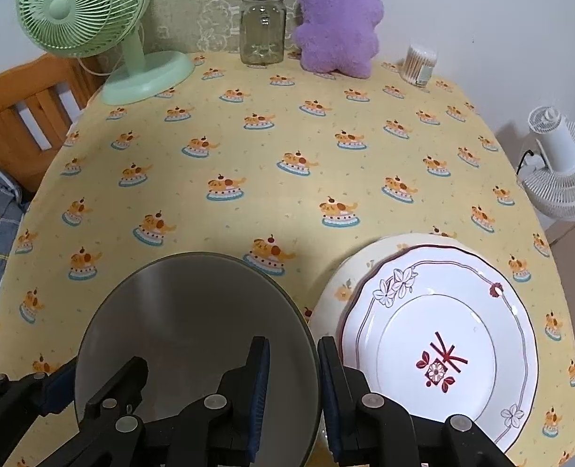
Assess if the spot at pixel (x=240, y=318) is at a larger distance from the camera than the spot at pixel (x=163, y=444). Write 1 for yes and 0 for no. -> 1
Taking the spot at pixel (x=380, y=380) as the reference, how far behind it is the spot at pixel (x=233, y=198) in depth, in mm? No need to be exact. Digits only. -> 107
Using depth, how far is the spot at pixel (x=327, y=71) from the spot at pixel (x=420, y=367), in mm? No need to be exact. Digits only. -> 450
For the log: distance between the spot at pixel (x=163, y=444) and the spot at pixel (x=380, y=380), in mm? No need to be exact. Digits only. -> 155
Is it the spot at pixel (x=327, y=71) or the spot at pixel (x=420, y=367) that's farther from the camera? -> spot at pixel (x=327, y=71)
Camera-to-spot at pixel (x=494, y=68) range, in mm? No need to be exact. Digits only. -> 459
